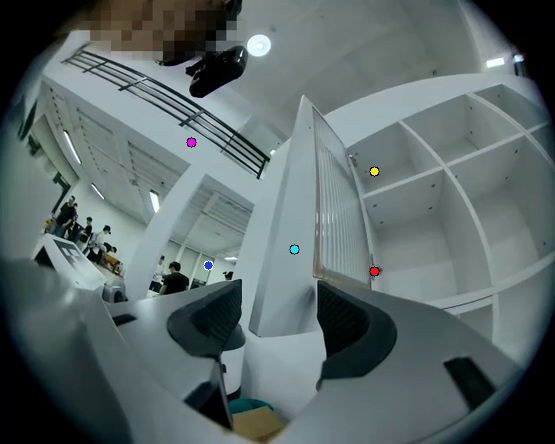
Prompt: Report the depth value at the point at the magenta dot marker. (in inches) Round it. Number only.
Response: 53

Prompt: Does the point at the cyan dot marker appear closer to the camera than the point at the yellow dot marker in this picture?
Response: Yes.

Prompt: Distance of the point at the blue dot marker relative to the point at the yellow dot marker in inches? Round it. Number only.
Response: 256

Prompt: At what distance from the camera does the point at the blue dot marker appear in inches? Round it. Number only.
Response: 213

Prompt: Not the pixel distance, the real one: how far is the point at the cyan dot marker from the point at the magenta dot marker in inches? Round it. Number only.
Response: 77

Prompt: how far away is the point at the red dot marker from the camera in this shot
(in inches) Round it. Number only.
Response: 10

